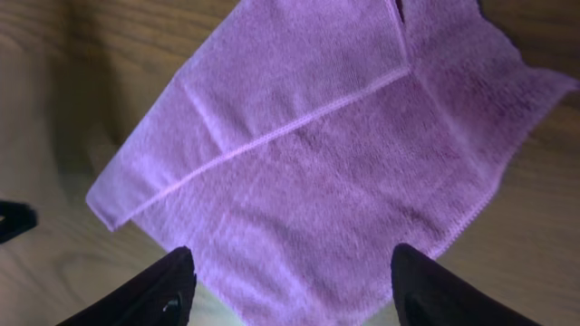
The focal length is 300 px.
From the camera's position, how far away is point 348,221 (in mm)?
203

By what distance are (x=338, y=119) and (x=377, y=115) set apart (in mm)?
25

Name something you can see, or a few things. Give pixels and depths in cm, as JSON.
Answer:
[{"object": "stitched hem", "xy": [301, 121], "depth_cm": 20.6}, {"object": "purple microfibre cloth", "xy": [317, 154], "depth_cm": 20.6}, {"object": "dark wood-grain counter", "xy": [36, 54], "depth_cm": 29.4}]

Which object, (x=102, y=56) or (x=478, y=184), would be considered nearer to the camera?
(x=478, y=184)

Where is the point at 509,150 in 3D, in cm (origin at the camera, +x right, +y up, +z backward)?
(12.9, 0.6, -16.8)

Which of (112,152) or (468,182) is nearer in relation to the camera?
(468,182)

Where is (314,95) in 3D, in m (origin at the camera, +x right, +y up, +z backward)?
(0.018, 0.046, -0.204)

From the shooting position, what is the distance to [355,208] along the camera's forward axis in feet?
0.658

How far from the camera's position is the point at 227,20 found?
21.7cm

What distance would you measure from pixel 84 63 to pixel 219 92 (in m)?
0.151

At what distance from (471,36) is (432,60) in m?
0.023

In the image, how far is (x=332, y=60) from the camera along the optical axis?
198 mm

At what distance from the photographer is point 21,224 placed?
0.209 metres

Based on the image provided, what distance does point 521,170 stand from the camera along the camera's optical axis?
0.167 m

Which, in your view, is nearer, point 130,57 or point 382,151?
point 382,151

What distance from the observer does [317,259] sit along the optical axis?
213 millimetres

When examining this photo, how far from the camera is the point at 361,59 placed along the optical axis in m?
0.191

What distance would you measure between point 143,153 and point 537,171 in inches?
11.15
